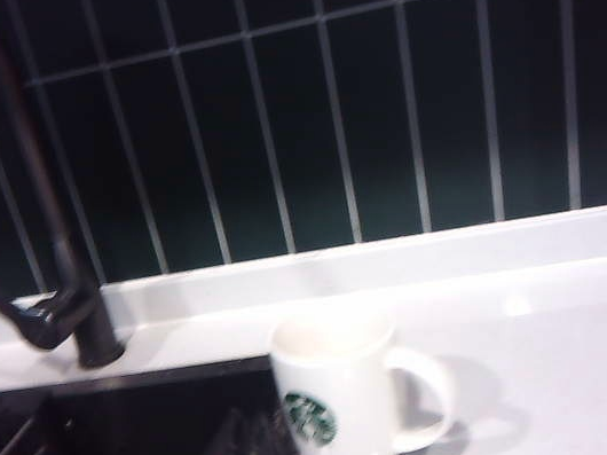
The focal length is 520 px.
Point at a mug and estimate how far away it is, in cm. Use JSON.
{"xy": [332, 368], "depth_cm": 31.0}
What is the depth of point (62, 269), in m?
0.536
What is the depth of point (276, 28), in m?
0.529
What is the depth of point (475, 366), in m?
0.431
